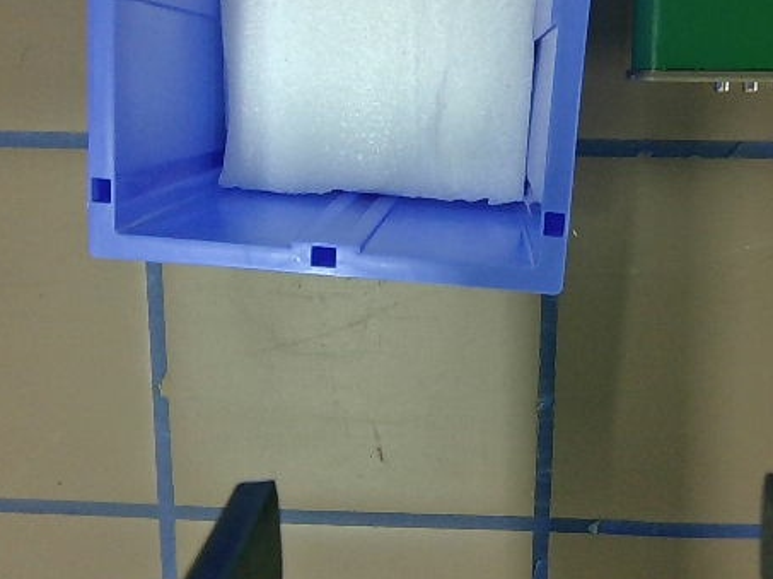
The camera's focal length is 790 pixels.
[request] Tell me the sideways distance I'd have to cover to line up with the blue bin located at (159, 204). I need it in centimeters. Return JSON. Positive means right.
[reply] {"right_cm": -15.0}
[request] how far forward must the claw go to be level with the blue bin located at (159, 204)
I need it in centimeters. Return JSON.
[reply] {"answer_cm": 21.0}
